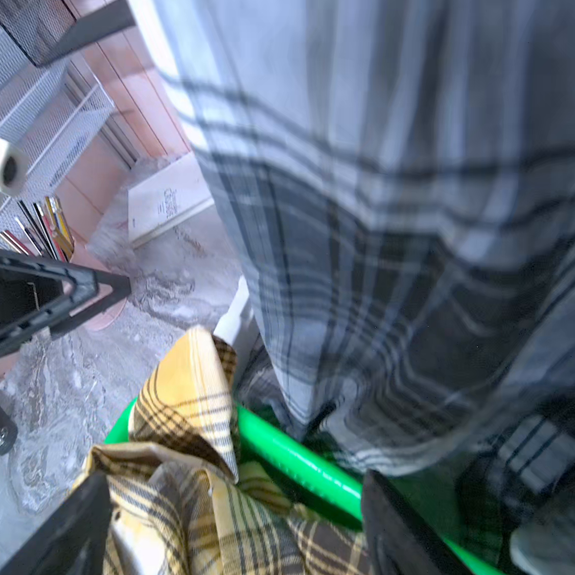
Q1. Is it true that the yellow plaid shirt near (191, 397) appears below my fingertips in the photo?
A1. no

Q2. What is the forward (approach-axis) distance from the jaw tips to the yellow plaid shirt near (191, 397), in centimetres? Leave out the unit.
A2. 14.7

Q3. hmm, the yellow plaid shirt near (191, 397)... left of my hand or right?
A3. left

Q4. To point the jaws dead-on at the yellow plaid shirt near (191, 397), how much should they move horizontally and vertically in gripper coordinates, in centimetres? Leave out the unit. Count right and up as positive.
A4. (-3.8, -10.1)

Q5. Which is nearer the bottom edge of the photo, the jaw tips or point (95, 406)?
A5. the jaw tips

